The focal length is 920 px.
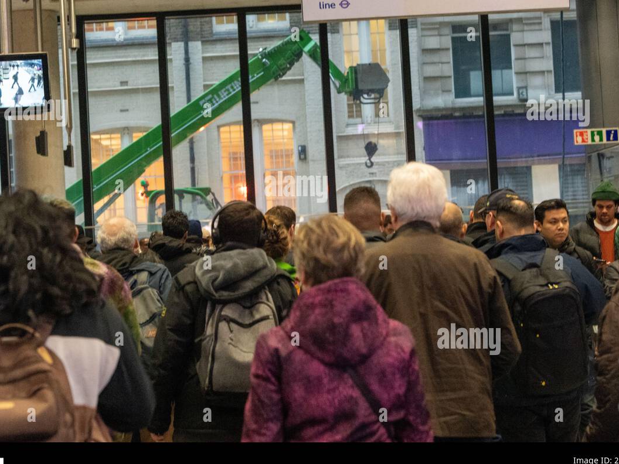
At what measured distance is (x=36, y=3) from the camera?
28.0 feet

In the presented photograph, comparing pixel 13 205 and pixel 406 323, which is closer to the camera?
pixel 13 205

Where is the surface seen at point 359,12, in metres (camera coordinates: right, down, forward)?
(0.36, -1.59, 6.60)

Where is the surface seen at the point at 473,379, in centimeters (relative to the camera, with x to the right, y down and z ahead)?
(55, 49, 309)

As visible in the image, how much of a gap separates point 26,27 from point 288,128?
10.9ft

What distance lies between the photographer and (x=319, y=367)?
7.56 feet

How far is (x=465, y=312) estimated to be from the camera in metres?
3.12

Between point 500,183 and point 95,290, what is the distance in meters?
9.80

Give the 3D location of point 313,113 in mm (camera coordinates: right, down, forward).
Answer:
(55, -1475, 11398)

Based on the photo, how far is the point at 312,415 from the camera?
2301 millimetres

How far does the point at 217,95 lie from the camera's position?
11329 millimetres

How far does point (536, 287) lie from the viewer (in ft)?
12.2

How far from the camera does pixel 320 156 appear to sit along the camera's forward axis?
11417 mm

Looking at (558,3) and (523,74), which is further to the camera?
(523,74)

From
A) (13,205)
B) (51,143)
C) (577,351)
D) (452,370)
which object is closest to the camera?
(13,205)

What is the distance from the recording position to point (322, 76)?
11.3 m

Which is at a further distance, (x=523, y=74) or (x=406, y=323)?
(x=523, y=74)

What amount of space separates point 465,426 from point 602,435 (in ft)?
1.45

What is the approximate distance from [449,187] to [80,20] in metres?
5.03

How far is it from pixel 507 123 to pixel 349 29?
2285mm

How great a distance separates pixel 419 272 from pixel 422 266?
2cm

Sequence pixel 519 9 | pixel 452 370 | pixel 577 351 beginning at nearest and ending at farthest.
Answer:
pixel 452 370, pixel 577 351, pixel 519 9

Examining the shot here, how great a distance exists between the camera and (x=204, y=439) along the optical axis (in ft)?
11.2
